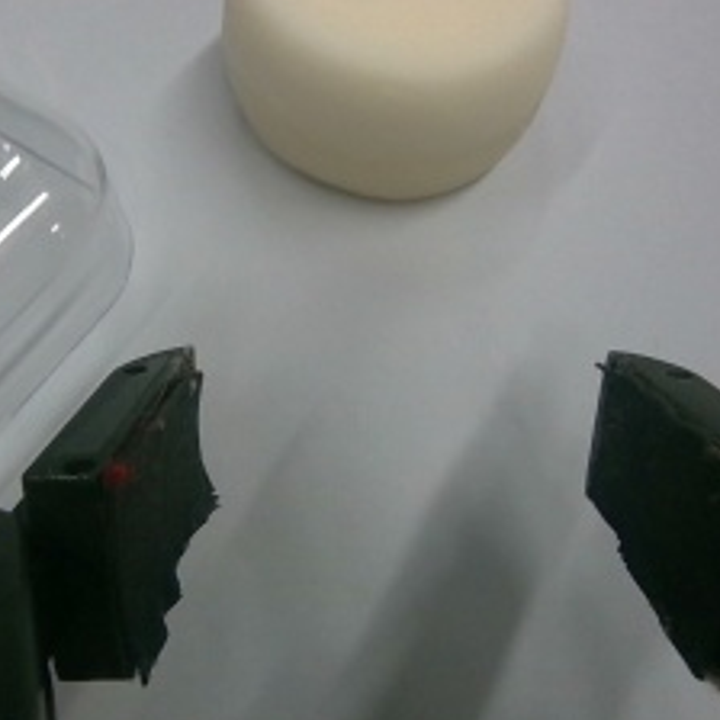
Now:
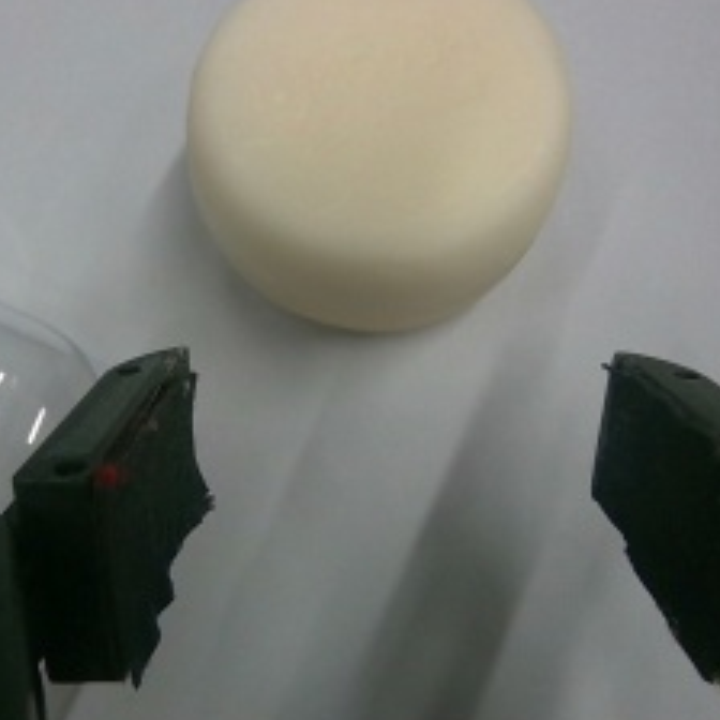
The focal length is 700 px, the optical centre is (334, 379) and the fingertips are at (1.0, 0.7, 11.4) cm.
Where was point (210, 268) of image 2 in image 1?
[229, 129]
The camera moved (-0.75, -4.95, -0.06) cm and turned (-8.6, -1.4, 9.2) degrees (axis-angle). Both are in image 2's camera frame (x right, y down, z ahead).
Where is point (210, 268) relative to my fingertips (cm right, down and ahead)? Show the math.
In image 1: (229, 129)
Lens distortion: small
Corrected for the turn = (229, 129) rotated by (8.6, 1.4, -9.2) degrees = (190, 25)
Parallax in y = 25 - 268 = -243 px
Pixels from centre = 25 - 379 = -354 px
Depth = (focal length × move down - pixels from centre × move ahead) / parallax = (700 × (-4.95) - (-354) × (-0.06)) / (-243) = (-3465 - 21.24) / (-243) = -3486.24 / (-243) = 14.3 cm
Right of the camera = (x - centre x) × depth / focal length = (210 - 334) × 14.3 / 700 = -2.5 cm
Down from the camera = (y - centre y) × depth / focal length = (268 - 379) × 14.3 / 700 = -2.3 cm
From the fingertips = (right, down, depth) - fingertips = (-2.5, -2.3, 14.3) - (1.0, 0.7, 11.4) = (-3.5, -3.0, 2.9) cm
Between the fingers? no
